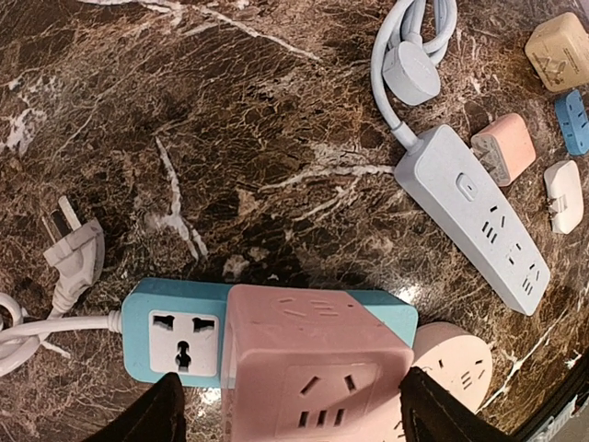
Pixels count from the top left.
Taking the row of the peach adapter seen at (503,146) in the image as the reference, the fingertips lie below it.
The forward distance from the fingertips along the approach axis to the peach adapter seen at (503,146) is 12cm.
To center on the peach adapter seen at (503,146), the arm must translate right.
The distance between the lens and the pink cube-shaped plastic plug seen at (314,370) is 9cm.
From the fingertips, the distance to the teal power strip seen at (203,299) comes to 6cm.
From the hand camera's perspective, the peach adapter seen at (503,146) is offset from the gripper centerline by 6cm up.
